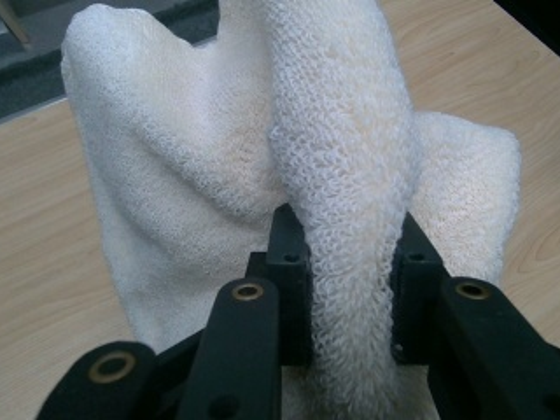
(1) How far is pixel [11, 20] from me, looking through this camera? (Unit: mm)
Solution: 1184 millimetres.
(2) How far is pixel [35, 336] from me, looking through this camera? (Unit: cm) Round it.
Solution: 36 centimetres.
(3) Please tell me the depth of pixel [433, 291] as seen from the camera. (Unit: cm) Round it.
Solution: 8 centimetres.
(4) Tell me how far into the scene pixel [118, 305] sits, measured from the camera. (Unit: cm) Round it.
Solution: 37 centimetres.
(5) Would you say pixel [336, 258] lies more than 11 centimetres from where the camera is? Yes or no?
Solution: No.
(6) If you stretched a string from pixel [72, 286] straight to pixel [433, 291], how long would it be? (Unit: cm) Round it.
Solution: 39 centimetres.
